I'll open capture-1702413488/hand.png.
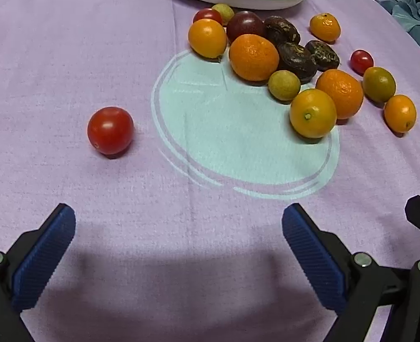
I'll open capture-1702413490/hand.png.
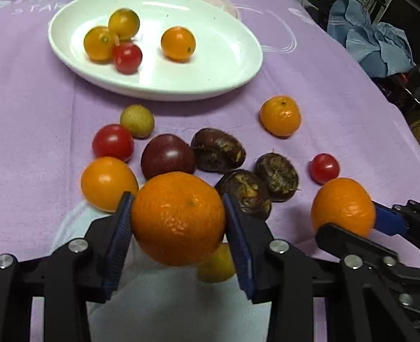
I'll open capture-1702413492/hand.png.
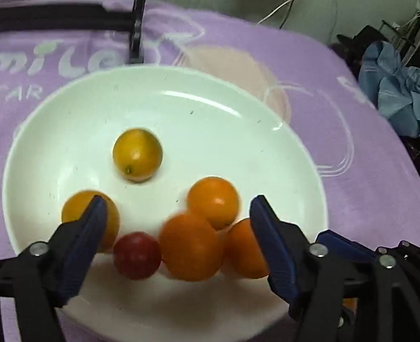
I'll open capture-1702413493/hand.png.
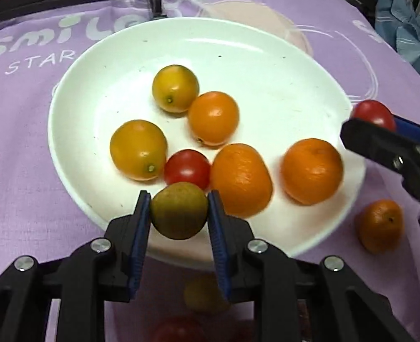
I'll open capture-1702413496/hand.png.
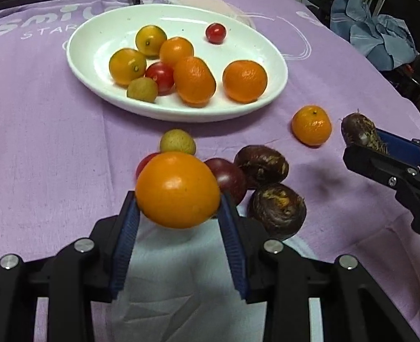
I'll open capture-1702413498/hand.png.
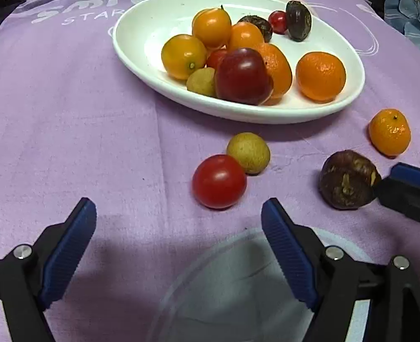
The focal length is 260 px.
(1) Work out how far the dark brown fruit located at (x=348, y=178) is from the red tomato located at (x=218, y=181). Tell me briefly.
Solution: Looks like 78 mm.
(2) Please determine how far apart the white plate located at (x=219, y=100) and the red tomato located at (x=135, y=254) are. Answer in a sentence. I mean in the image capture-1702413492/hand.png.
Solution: That's roughly 185 mm.
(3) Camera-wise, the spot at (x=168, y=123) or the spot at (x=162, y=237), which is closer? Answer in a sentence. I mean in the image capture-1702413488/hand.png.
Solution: The spot at (x=162, y=237) is closer.
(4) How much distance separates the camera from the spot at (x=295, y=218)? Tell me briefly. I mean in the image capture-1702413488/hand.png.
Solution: 106 mm or so.
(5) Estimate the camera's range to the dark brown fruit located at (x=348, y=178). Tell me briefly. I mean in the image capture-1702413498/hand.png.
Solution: 139 mm from the camera.
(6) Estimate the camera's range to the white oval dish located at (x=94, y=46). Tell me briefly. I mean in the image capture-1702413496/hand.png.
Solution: About 258 mm from the camera.
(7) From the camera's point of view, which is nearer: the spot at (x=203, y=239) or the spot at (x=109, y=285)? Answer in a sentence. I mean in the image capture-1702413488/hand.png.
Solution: The closer one is the spot at (x=109, y=285).
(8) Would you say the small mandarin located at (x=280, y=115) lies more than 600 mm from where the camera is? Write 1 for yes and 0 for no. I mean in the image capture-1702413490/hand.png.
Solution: 0
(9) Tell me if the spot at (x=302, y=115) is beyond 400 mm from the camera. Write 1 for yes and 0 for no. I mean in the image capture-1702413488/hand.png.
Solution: 0
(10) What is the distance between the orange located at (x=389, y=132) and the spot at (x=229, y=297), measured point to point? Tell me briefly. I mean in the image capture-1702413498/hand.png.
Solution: Looks like 177 mm.
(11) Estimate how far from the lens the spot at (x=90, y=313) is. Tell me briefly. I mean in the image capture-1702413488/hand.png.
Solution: 109 mm.
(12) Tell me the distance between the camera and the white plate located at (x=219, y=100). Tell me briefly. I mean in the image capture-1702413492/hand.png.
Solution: Depth: 265 mm.
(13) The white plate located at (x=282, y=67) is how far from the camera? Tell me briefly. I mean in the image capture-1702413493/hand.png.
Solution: About 253 mm from the camera.
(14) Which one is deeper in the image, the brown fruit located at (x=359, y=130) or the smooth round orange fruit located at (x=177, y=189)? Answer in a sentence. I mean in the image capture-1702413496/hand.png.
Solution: The brown fruit is more distant.
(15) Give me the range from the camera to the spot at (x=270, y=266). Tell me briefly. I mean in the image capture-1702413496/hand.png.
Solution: 78 mm from the camera.
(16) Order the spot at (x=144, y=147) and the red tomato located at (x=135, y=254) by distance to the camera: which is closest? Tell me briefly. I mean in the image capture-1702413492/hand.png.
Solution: The red tomato located at (x=135, y=254), I think.
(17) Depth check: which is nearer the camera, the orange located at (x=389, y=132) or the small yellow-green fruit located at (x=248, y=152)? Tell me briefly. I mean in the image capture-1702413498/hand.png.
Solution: Going with the small yellow-green fruit.
